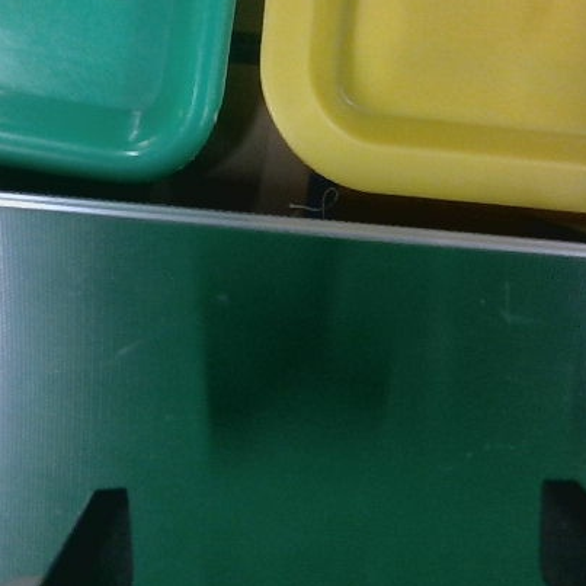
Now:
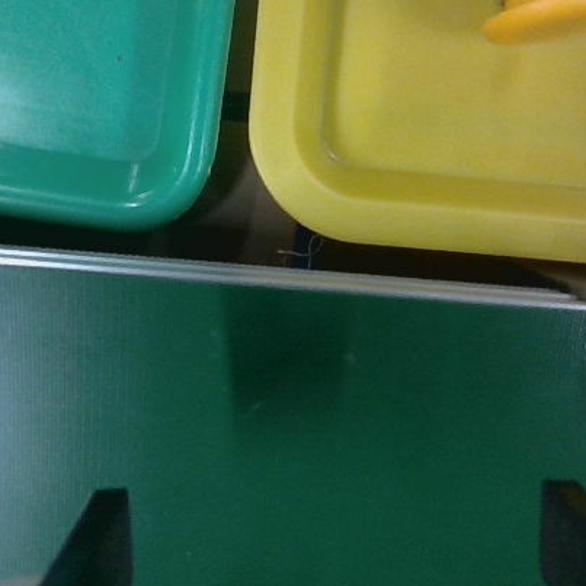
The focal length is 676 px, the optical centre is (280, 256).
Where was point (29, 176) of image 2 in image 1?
[26, 122]
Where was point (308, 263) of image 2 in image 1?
[321, 217]
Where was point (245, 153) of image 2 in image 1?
[256, 99]
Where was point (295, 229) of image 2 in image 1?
[308, 180]
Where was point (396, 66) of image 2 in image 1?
[418, 3]
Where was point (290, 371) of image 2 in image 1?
[303, 328]
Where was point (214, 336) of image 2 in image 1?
[222, 291]
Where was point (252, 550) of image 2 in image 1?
[262, 514]
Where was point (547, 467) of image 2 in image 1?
[576, 431]
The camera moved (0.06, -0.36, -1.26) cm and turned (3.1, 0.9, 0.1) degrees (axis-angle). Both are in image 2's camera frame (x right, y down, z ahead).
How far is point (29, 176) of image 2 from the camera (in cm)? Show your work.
Match in image 1: (26, 122)
Lens distortion: small
With the camera's turn undone = (26, 122) rotated by (-3.1, -0.9, -0.1) degrees = (16, 159)
Shift in y = 159 - 176 = -17 px
Pixels from centre = 159 - 256 = -97 px
Depth = (focal length × move down - pixels from centre × move ahead) / shift = (676 × (-0.36) - (-97) × (-1.26)) / (-17) = (-243.36 - 122.22) / (-17) = -365.58 / (-17) = 21.5 cm
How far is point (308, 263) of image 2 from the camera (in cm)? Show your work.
Match in image 1: (321, 217)
Lens distortion: small
With the camera's turn undone = (321, 217) rotated by (-3.1, -0.9, -0.1) degrees = (310, 254)
Shift in y = 254 - 263 = -9 px, too small to triangulate
Depth ≈ 24.6 cm
